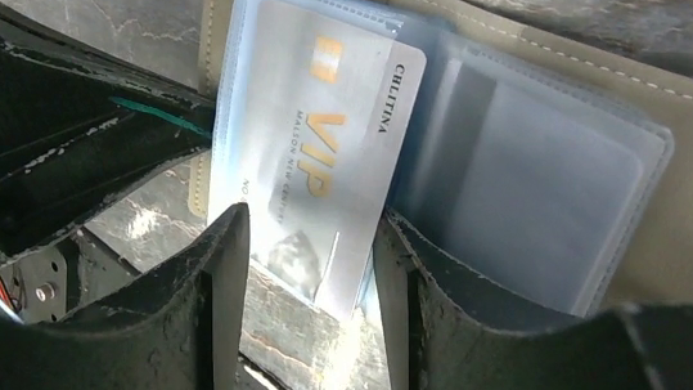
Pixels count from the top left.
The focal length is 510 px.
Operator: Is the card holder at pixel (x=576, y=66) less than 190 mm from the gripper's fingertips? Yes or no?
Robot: Yes
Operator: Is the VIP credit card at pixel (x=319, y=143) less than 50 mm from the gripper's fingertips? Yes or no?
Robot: Yes
